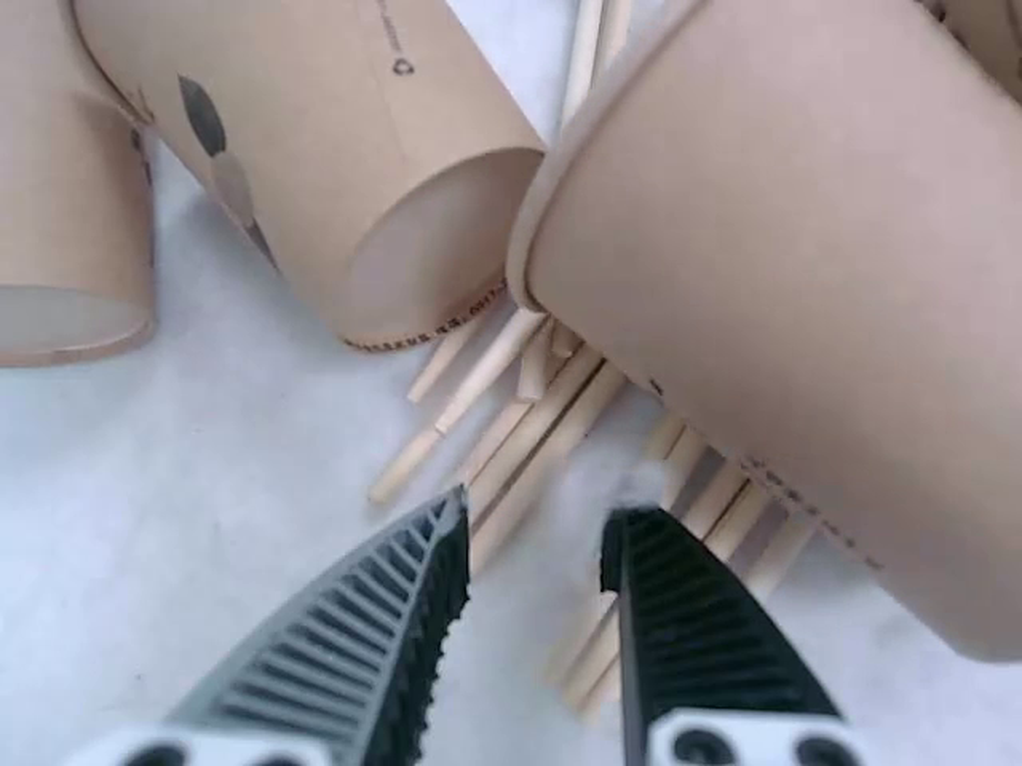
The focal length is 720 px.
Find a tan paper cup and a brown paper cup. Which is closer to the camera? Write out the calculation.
Tan paper cup: at (772, 219), depth: about 8.6 cm
Brown paper cup: at (75, 267), depth: about 14.9 cm
Depths: 8.6 < 14.9
Closer: tan paper cup
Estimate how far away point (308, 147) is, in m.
0.116
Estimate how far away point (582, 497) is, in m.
0.147
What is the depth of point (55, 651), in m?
0.166
